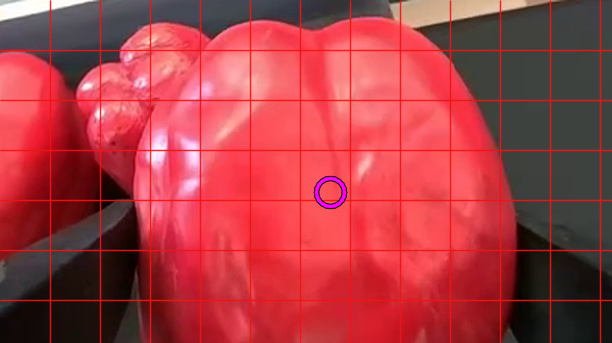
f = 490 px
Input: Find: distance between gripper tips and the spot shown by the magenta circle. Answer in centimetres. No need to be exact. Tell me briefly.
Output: Measured from the fingertips, the spot shown by the magenta circle is 3 cm away.
